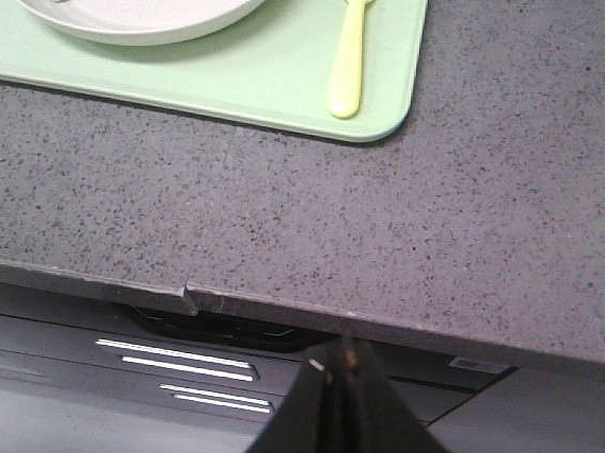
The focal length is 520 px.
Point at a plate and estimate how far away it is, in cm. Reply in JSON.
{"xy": [131, 21], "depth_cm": 38.3}
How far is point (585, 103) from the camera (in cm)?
36.5
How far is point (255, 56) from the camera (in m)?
0.374
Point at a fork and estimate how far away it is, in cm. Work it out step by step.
Pixel: (349, 64)
Edges: (335, 56), (362, 60)
Size in pixels = √((362 - 335)² + (60 - 56)²) = 27 px
Real size ≈ 2.0 cm
Distance = focal length · real size / size in pixels = 520 · 2.0 / 27 = 38.5 cm
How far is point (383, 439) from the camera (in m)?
0.076
